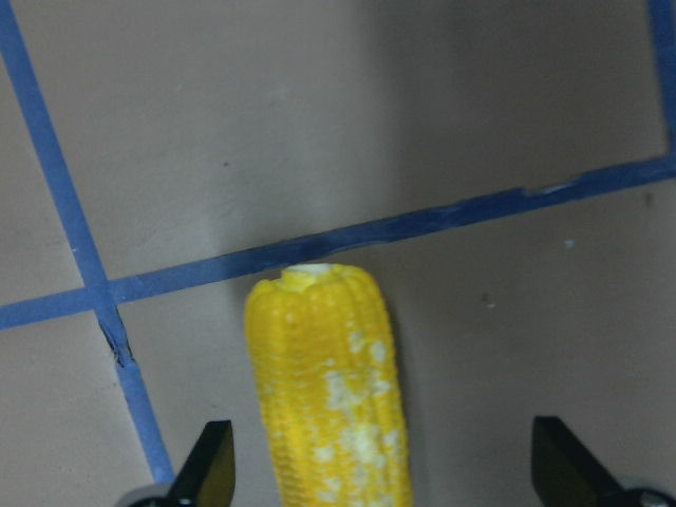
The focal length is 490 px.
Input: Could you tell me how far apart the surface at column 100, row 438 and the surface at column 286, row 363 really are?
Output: Approx. 0.109 metres.
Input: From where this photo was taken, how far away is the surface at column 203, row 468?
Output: Approx. 0.119 metres.
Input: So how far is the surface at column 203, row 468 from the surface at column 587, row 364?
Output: Approx. 0.163 metres.
